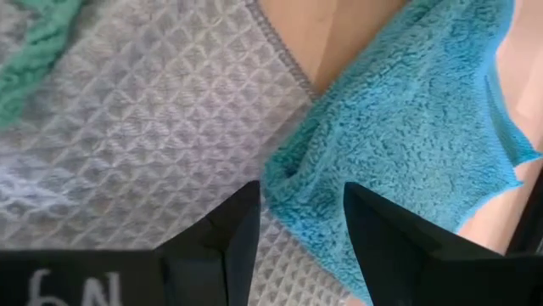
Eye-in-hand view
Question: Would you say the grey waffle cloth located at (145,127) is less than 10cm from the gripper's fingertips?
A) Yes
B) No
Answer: A

